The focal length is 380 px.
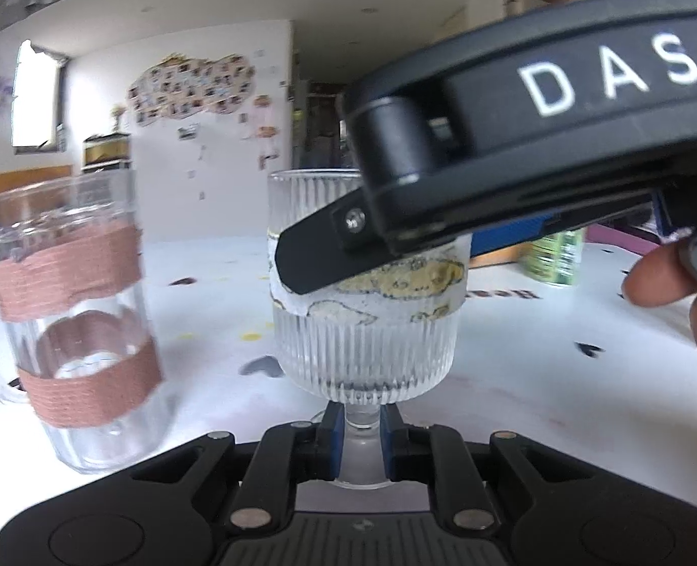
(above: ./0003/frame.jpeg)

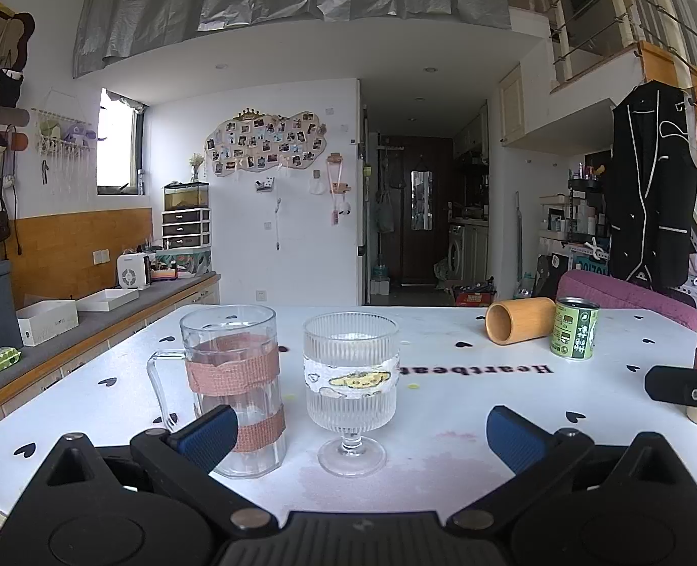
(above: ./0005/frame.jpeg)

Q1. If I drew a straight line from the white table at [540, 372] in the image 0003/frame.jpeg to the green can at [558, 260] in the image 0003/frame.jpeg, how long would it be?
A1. In the real scene, the white table at [540, 372] in the image 0003/frame.jpeg and the green can at [558, 260] in the image 0003/frame.jpeg are separated by 25.2 centimetres, point to point.

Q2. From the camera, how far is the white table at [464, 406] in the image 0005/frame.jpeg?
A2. The camera sees the white table at [464, 406] in the image 0005/frame.jpeg at a depth of 40.1 centimetres.

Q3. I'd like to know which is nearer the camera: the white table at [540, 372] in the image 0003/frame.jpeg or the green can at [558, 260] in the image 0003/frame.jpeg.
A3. Looking at the white table at [540, 372] in the image 0003/frame.jpeg and the green can at [558, 260] in the image 0003/frame.jpeg, what sits nearer the lens is the white table.

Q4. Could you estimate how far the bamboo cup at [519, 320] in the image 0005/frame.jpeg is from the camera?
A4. The camera sees the bamboo cup at [519, 320] in the image 0005/frame.jpeg at a depth of 56.5 centimetres.

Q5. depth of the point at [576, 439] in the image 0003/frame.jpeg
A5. Looking through the camera, the point at [576, 439] in the image 0003/frame.jpeg is about 17.0 centimetres away.

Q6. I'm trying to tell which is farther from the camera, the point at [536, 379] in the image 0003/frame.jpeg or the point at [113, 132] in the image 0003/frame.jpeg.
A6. Between the point at [113, 132] in the image 0003/frame.jpeg and the point at [536, 379] in the image 0003/frame.jpeg, the one that lies farther from the camera is the point at [113, 132] in the image 0003/frame.jpeg.

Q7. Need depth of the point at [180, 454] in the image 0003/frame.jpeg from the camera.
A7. The point at [180, 454] in the image 0003/frame.jpeg lies at roughly 8.0 centimetres from the camera.

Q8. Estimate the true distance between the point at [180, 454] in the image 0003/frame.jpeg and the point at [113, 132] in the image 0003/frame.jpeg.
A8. Going straight from the point at [180, 454] in the image 0003/frame.jpeg to the point at [113, 132] in the image 0003/frame.jpeg covers 296.7 centimetres.

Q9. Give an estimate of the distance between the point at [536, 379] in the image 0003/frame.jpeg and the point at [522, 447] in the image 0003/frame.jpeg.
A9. The point at [536, 379] in the image 0003/frame.jpeg and the point at [522, 447] in the image 0003/frame.jpeg are 17.7 centimetres apart.

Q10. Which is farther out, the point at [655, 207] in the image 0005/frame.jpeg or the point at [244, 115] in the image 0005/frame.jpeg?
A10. Measured from the camera, the farther of the point at [655, 207] in the image 0005/frame.jpeg and the point at [244, 115] in the image 0005/frame.jpeg is the point at [244, 115] in the image 0005/frame.jpeg.

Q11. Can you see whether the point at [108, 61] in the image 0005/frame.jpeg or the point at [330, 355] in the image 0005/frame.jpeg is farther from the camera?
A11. For the point at [108, 61] in the image 0005/frame.jpeg versus the point at [330, 355] in the image 0005/frame.jpeg, the deeper object is the point at [108, 61] in the image 0005/frame.jpeg.

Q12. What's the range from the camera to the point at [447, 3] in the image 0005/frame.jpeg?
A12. The camera sees the point at [447, 3] in the image 0005/frame.jpeg at a depth of 149.5 centimetres.

